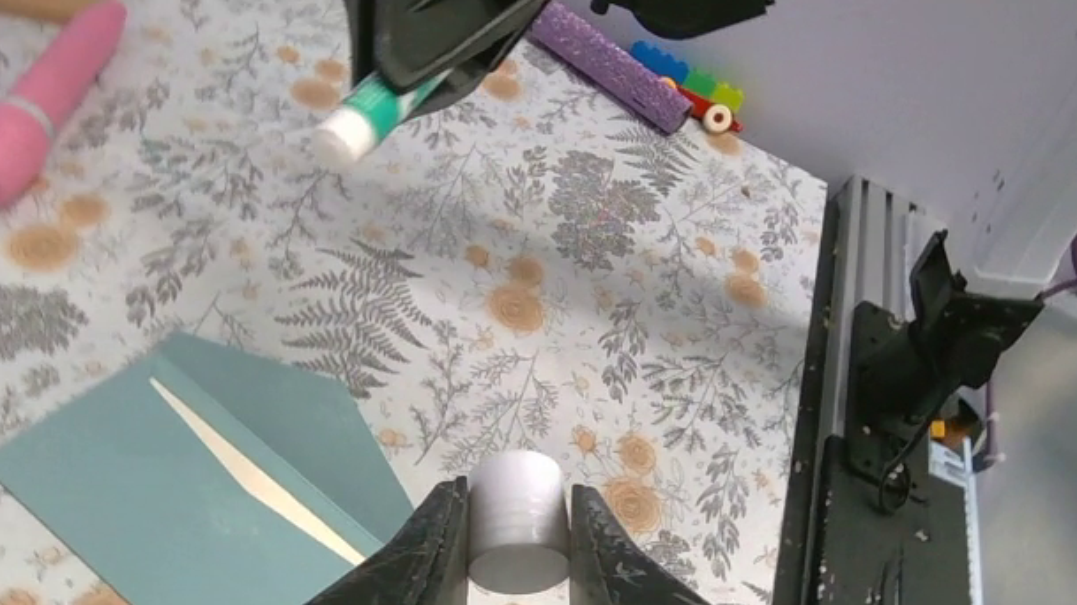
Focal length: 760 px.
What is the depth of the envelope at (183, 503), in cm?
41.8
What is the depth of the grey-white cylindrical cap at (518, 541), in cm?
14.5
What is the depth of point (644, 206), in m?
0.691
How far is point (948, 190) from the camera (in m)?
0.822
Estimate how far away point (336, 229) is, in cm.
56.2
